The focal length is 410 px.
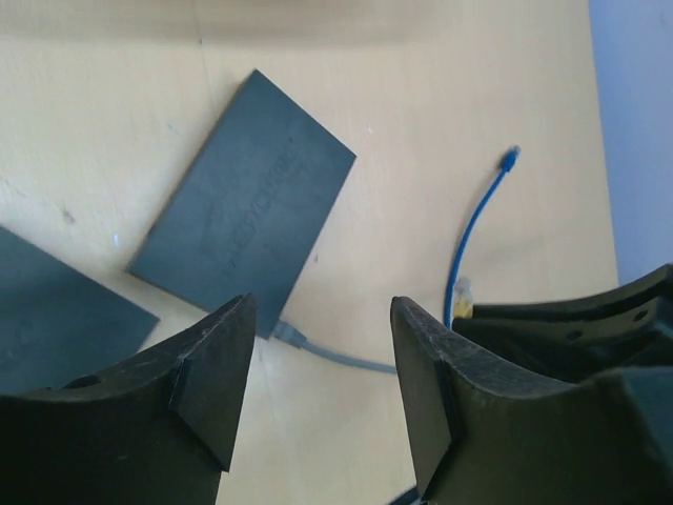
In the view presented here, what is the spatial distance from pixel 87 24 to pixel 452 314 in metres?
0.37

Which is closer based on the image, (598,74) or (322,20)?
(322,20)

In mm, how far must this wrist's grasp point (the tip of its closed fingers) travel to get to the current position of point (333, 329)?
194

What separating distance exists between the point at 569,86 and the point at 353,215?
422 mm

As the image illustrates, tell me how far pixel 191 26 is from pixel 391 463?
0.39m

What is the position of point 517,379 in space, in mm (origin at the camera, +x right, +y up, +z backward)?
(32, -21, -73)

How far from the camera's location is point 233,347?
0.12 m

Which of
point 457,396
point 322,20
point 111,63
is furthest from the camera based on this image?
point 322,20

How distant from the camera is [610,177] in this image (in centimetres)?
64.8

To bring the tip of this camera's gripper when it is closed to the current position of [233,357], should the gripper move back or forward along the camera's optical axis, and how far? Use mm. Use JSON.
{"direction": "back", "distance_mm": 28}

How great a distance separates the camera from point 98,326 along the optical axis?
0.22 m

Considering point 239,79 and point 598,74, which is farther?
point 598,74

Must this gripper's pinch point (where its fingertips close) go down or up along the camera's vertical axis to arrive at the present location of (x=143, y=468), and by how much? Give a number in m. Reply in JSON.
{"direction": "down", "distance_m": 0.019}

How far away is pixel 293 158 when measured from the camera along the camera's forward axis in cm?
29.3

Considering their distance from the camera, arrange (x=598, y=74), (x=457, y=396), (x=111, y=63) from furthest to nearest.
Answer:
(x=598, y=74), (x=111, y=63), (x=457, y=396)

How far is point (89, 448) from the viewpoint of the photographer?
0.06 m

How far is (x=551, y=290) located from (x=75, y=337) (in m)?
0.52

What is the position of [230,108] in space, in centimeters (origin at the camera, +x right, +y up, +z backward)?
(-7.1, 9.8, -26.8)

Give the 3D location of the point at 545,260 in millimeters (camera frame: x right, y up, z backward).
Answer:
(262, -2, -521)

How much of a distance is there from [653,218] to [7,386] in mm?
773

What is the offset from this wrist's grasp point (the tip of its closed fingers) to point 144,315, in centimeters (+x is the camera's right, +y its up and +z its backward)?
(-10.7, -1.6, -8.7)

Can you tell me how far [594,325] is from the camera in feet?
0.68

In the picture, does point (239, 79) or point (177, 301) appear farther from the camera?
point (239, 79)

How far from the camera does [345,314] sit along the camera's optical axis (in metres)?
0.34

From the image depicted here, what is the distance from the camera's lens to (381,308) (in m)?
0.37

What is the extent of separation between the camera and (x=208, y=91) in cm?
28.3

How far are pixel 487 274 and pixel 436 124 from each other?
0.559 ft
